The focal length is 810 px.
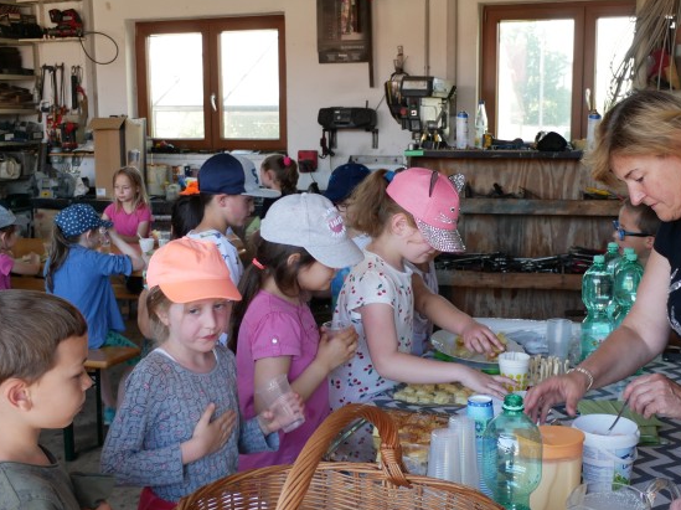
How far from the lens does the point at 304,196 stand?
7.76ft

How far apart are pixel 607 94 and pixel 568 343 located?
4233mm

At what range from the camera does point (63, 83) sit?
864 centimetres

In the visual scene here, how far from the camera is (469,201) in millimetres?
4684

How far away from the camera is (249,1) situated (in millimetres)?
7723

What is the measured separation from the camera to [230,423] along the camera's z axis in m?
1.85

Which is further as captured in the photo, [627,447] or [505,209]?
[505,209]

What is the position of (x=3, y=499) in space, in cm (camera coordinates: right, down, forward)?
(-55, 40, 136)

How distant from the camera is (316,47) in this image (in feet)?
24.7

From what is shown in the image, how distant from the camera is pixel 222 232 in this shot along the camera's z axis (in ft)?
12.2

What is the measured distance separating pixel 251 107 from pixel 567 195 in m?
4.10

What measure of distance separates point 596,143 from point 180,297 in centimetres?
110

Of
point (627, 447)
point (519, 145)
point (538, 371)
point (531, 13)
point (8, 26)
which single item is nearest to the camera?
point (627, 447)

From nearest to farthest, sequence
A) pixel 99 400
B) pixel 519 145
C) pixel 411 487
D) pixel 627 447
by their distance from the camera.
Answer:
pixel 411 487, pixel 627 447, pixel 99 400, pixel 519 145

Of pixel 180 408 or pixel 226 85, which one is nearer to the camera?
pixel 180 408

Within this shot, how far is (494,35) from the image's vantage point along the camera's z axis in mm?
7114

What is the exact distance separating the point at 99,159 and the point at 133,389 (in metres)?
6.54

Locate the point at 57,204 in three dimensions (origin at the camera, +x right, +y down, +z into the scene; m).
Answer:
(-2.60, -0.47, 7.59)

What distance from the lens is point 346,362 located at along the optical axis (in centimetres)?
242

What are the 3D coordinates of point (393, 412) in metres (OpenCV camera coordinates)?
(0.13, 0.38, 1.97)

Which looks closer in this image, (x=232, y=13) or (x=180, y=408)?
(x=180, y=408)

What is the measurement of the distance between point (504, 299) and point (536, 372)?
2503 mm

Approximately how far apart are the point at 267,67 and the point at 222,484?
701 centimetres
